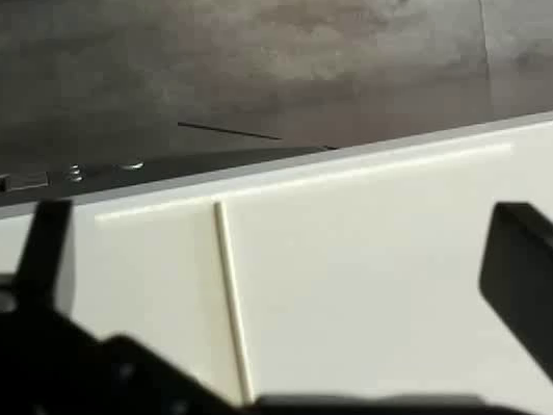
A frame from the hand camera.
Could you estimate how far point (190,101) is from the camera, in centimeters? 136.2
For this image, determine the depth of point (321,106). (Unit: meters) 1.445
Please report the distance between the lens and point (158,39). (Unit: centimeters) 133.0
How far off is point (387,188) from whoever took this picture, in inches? 19.5
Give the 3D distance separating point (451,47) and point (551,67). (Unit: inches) 8.4
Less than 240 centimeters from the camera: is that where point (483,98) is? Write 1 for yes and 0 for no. 1
